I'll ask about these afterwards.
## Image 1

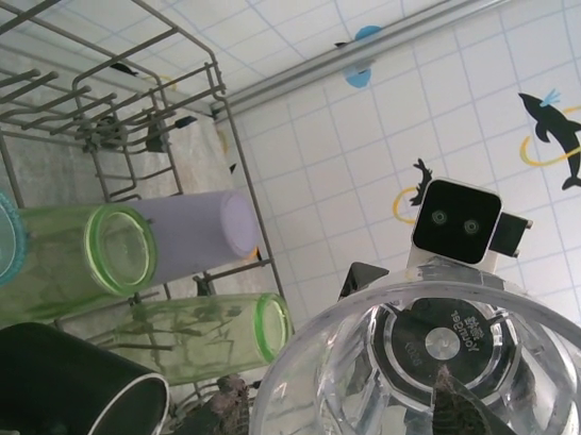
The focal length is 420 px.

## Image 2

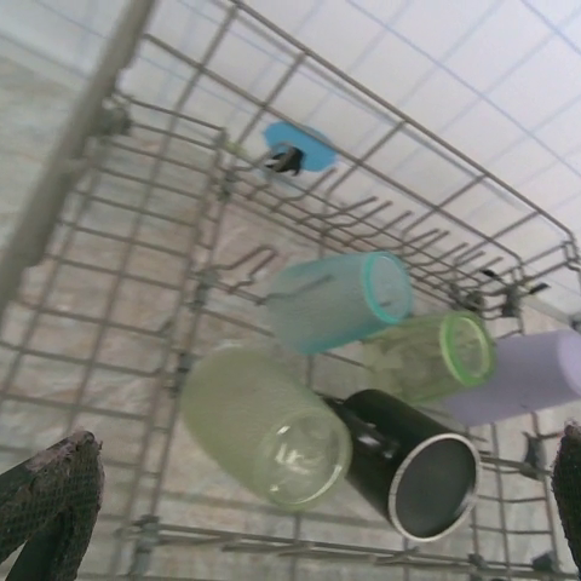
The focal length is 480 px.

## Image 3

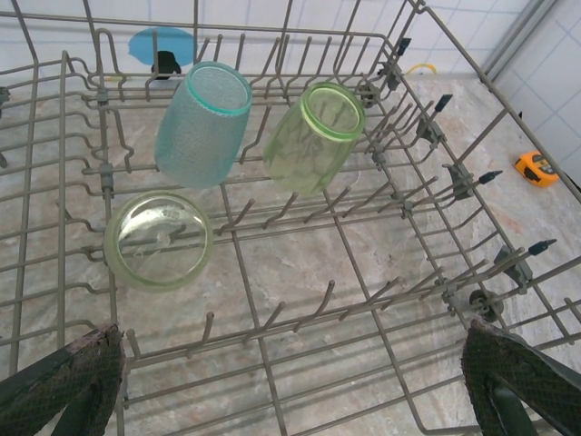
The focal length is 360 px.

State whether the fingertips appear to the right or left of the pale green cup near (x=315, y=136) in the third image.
left

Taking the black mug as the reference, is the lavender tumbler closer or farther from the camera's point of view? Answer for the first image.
farther

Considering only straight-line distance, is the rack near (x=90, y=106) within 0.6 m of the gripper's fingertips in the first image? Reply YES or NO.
YES

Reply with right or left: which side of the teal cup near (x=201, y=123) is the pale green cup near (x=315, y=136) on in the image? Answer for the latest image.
right

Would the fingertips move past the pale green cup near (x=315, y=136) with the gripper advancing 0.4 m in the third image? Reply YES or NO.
YES

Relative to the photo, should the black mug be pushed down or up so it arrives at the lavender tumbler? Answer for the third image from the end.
up

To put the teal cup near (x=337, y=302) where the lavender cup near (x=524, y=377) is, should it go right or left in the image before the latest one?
right

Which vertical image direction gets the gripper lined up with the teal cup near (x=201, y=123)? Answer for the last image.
up

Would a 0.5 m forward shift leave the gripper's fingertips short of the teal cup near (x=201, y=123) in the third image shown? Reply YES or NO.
NO

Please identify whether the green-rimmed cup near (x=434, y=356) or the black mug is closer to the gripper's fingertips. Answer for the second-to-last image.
the black mug

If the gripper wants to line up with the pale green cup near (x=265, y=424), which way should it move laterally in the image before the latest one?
left

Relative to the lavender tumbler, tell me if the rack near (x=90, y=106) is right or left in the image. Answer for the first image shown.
left

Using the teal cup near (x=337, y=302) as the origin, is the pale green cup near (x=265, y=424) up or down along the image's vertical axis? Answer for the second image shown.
down

